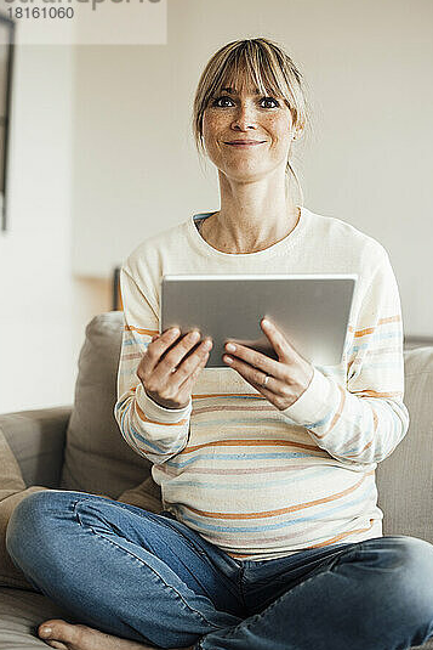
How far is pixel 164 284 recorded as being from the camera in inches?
43.0

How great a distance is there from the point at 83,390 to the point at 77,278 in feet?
7.51

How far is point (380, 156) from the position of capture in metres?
3.49

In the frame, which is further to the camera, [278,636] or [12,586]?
[12,586]

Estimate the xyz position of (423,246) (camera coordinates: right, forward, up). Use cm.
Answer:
(84, 346, 32)

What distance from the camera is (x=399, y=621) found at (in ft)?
3.42

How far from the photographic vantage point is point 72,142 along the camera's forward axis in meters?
4.01

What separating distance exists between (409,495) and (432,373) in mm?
229

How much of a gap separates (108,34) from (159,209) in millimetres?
834

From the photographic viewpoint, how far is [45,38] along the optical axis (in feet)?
12.5

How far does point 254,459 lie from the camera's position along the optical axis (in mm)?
1315

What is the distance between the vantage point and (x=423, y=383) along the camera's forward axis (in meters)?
1.57

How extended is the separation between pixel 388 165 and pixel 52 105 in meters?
1.54

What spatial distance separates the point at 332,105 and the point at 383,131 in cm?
24

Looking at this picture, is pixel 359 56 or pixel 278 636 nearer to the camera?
pixel 278 636

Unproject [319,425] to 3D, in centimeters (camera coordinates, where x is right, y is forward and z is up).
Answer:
(14, 119, -14)

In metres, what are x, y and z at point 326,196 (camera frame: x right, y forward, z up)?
(0.46, 3.54, 0.53)

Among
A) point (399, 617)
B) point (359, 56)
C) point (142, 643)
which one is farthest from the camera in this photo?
point (359, 56)

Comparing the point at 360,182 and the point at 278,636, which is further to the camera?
the point at 360,182

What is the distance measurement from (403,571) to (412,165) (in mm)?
2640

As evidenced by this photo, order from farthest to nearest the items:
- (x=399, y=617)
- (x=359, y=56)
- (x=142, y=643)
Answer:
(x=359, y=56)
(x=142, y=643)
(x=399, y=617)

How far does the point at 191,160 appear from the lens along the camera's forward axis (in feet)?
12.6

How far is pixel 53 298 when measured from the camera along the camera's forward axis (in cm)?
395
